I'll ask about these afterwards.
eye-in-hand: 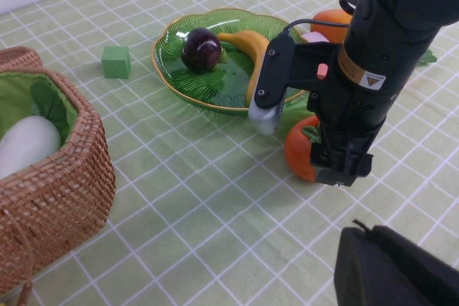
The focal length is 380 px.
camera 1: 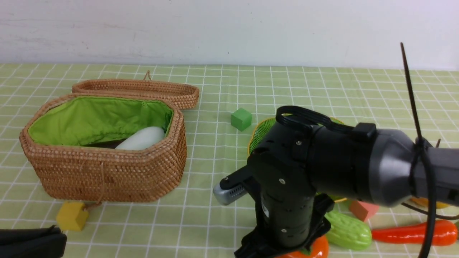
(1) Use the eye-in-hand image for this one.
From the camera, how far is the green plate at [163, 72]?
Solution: I'd say 59.1 centimeters.
